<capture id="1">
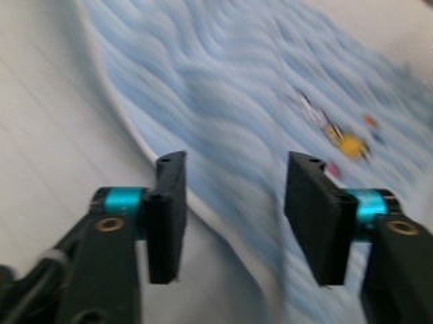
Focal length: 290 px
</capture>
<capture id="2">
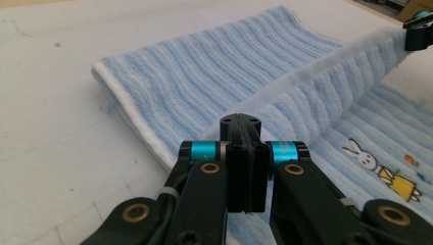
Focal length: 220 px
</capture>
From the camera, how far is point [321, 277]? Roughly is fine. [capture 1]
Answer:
8 centimeters
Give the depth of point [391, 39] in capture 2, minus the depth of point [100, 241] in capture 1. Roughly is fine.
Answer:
14 centimeters
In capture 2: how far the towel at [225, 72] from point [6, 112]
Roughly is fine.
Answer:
18 centimeters
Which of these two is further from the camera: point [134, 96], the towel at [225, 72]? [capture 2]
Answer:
the towel at [225, 72]
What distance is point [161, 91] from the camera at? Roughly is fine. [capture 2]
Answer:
20 centimeters
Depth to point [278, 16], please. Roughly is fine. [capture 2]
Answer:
32 centimeters
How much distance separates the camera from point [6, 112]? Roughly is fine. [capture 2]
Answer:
16 centimeters
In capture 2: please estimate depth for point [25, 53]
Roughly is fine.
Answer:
20 centimeters
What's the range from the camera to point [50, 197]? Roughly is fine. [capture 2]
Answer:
13 centimeters
